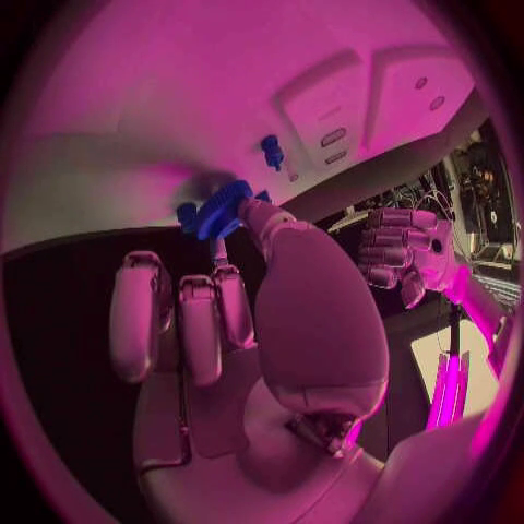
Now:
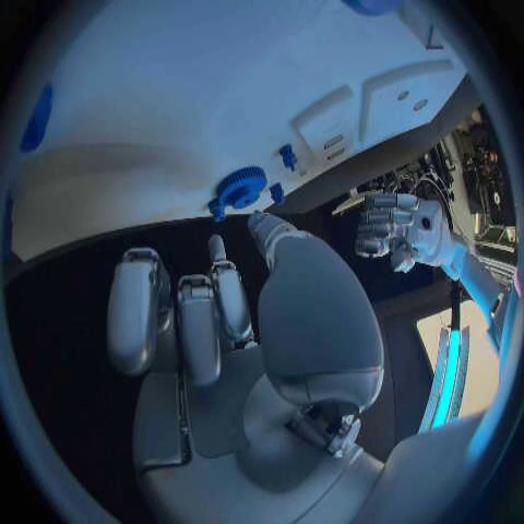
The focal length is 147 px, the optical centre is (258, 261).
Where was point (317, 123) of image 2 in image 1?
[310, 101]
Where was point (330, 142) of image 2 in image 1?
[329, 137]
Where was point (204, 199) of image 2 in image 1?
[169, 204]
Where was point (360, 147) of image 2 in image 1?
[366, 153]
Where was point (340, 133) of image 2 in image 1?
[341, 126]
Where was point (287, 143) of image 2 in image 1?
[271, 133]
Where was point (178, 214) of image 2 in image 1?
[141, 221]
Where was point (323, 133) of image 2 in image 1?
[320, 121]
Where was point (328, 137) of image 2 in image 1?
[326, 128]
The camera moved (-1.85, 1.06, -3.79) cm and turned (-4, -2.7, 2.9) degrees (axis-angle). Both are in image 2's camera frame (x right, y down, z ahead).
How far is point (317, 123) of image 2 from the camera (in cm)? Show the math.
Match in image 1: (310, 101)
Lens distortion: too large to triangulate
Depth by eye: about 9.2 cm
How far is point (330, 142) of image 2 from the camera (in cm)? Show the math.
Match in image 1: (329, 137)
Lens distortion: too large to triangulate
Depth by eye: about 12.5 cm
